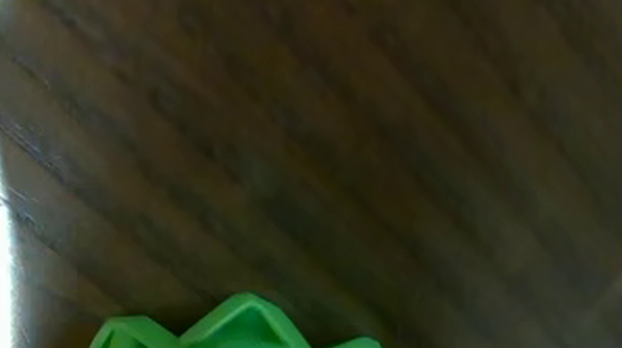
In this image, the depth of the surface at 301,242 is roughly 8 cm.
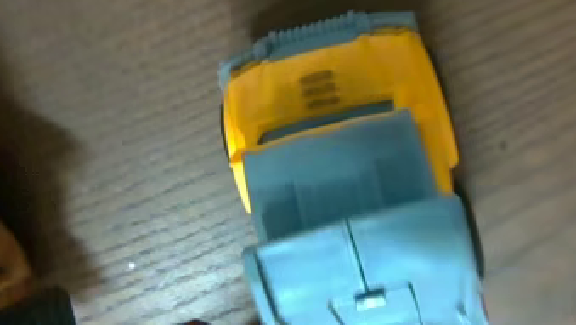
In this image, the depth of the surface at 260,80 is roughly 14 cm.
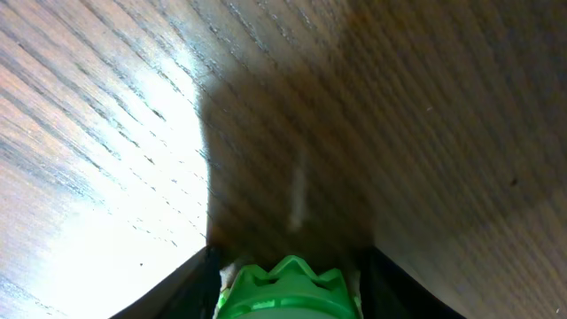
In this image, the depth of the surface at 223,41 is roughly 7 cm.
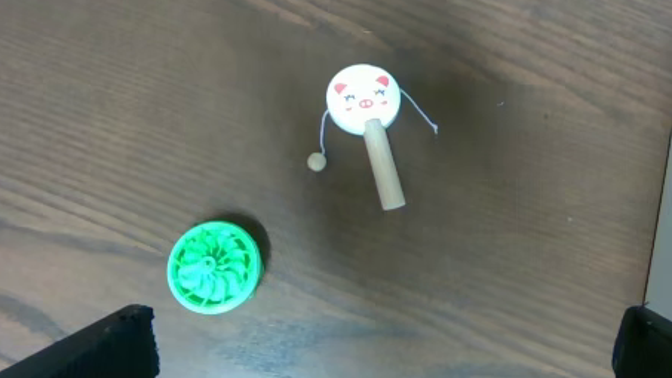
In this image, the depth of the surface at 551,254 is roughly 31 cm.
